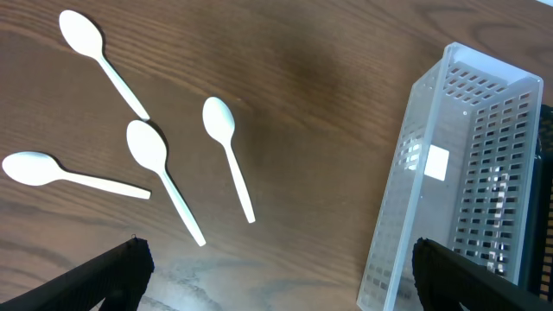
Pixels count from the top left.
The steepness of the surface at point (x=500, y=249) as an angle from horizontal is 86 deg.
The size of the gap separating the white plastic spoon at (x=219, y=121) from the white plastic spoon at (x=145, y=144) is 5 cm.
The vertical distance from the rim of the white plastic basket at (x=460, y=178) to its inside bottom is 9 cm.
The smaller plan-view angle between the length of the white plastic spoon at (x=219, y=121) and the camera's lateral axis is 67 deg.
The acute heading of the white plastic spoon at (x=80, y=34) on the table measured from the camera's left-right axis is 45 deg.
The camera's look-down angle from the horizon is 77 deg.
